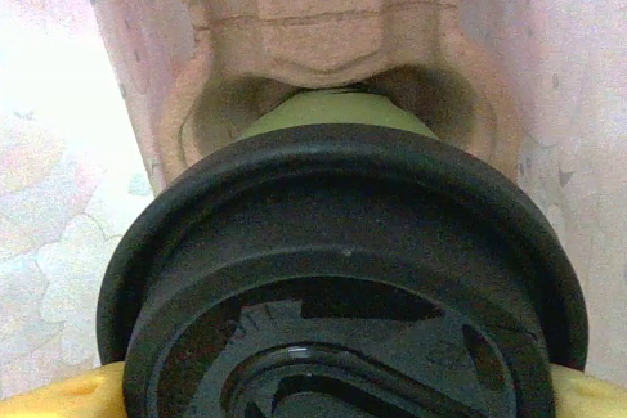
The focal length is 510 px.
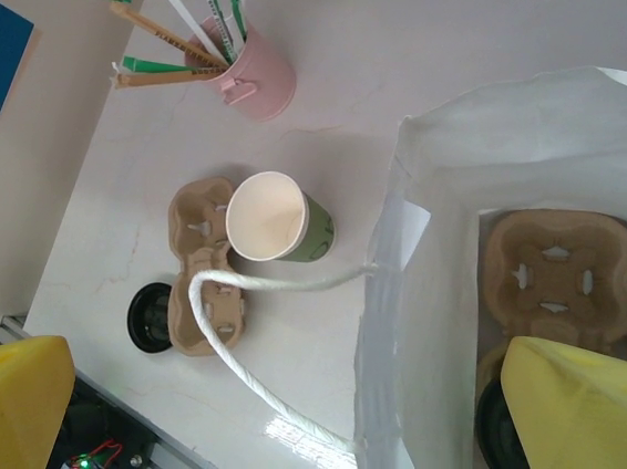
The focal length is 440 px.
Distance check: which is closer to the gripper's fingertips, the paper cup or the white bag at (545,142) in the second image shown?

white bag

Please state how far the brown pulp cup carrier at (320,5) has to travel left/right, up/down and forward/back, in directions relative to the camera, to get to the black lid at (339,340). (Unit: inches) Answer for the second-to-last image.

right: 0.2, down: 2.9 and back: 2.5

